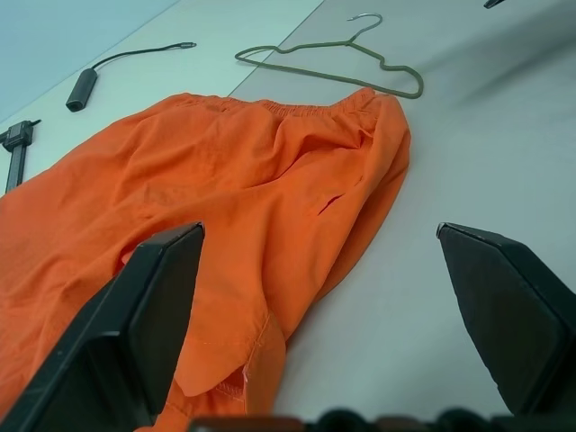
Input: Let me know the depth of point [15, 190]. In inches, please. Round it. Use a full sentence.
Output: Relative to the camera, point [15, 190] sits at a depth of 15 in.
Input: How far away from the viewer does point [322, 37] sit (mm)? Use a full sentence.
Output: Looking through the camera, point [322, 37] is about 480 mm away.
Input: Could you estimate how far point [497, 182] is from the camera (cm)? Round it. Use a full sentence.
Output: The distance from the camera to point [497, 182] is 25 cm.
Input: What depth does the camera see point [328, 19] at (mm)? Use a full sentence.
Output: Point [328, 19] lies at roughly 515 mm from the camera.
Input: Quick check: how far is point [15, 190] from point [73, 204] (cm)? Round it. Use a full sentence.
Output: Measured point to point, point [15, 190] and point [73, 204] are 8 cm apart.
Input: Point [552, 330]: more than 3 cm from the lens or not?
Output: yep
